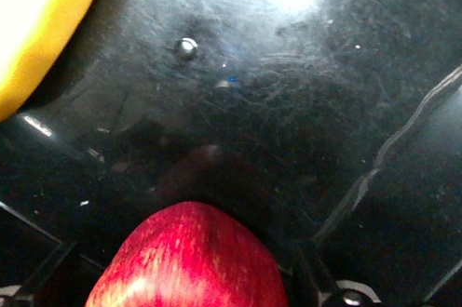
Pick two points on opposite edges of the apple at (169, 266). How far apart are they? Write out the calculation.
Actual size ≈ 6.2 cm
Edge pixels: (108, 266), (277, 266)
Size in the image = 277 − 108 = 169 px
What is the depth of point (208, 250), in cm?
11.8
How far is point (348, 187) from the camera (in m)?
0.155
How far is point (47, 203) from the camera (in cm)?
17.0
